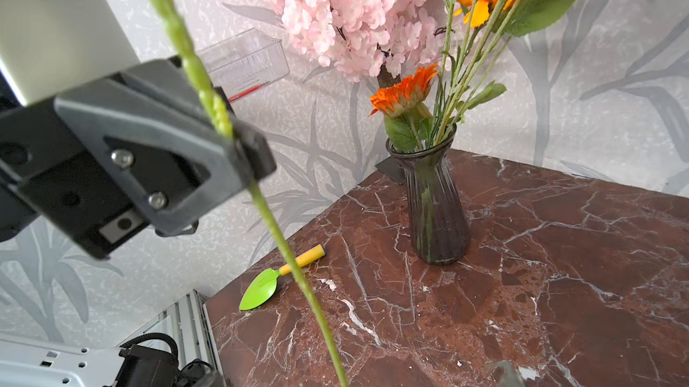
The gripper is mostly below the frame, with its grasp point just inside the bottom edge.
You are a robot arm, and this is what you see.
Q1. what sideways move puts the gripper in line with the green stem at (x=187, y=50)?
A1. Left 0.05 m

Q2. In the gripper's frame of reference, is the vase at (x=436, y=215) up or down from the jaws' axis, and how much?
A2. Down 0.08 m

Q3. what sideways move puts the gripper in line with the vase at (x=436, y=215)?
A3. Right 0.12 m

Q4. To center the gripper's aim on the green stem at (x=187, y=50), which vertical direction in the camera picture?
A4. Up

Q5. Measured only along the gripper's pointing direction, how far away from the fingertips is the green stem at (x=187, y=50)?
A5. 0.03 m

